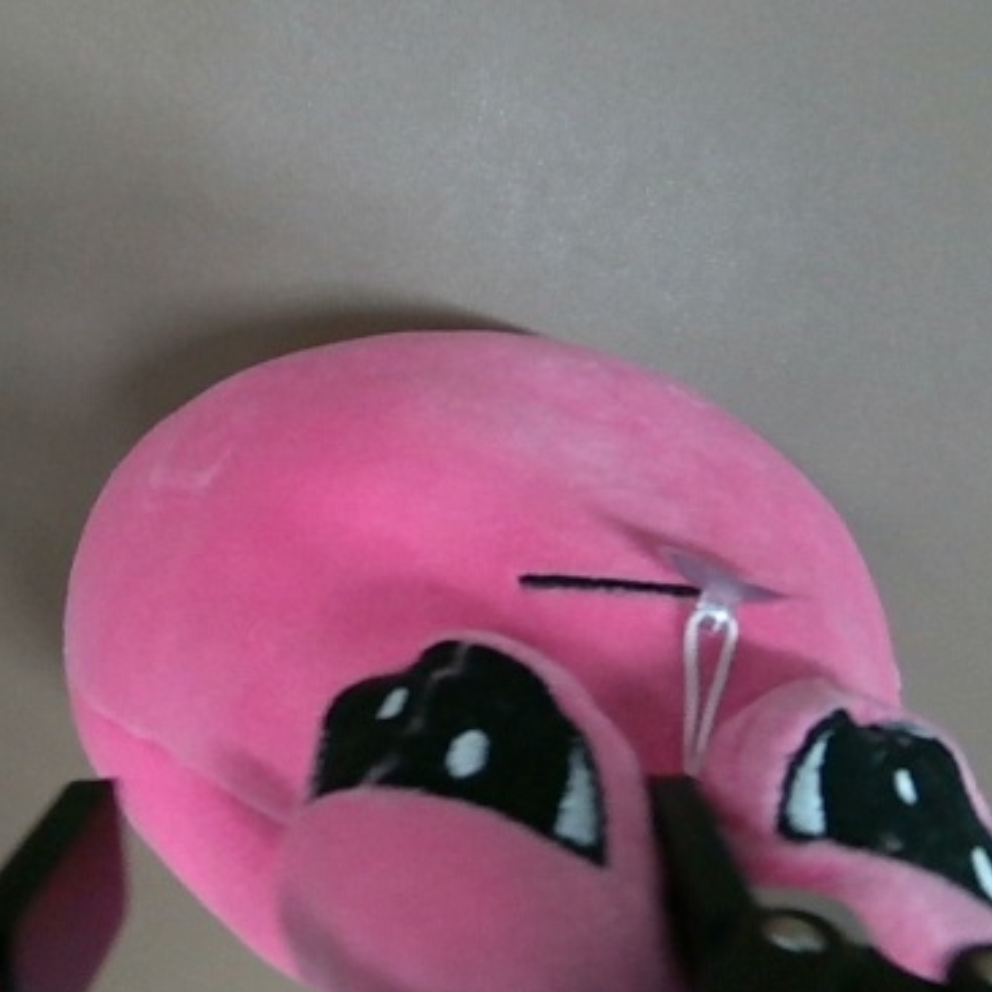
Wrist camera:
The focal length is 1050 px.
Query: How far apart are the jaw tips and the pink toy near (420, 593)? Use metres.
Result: 0.034 m
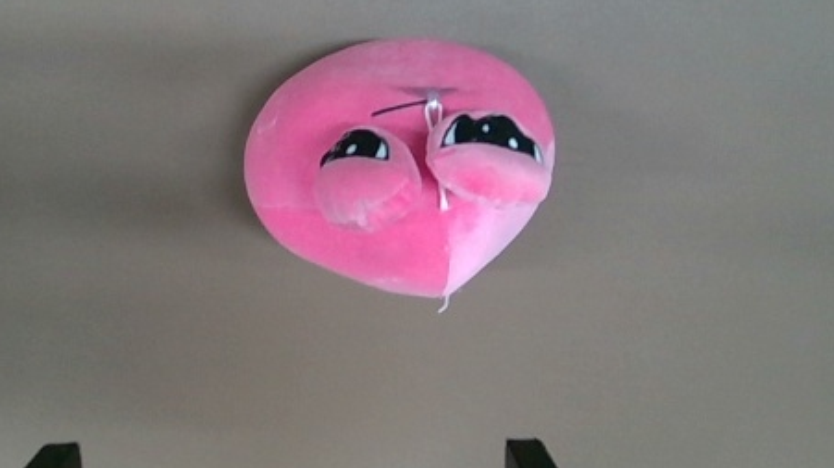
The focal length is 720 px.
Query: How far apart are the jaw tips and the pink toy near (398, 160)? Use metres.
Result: 0.183 m
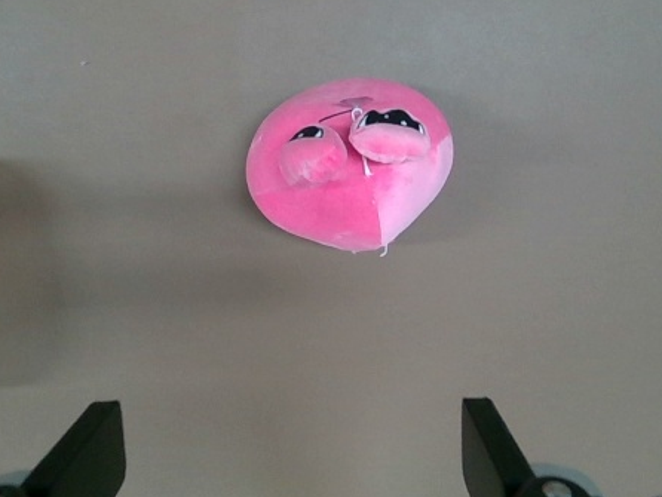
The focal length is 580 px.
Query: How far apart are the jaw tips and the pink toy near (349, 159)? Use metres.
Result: 0.291 m
